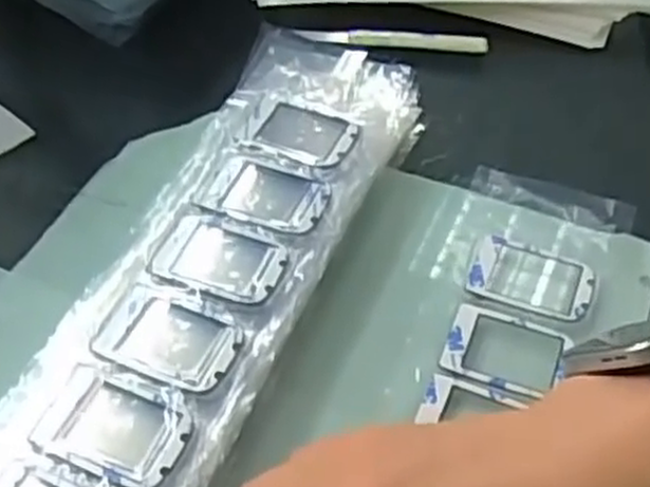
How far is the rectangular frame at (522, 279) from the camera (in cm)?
37.2
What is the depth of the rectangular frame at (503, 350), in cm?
34.8
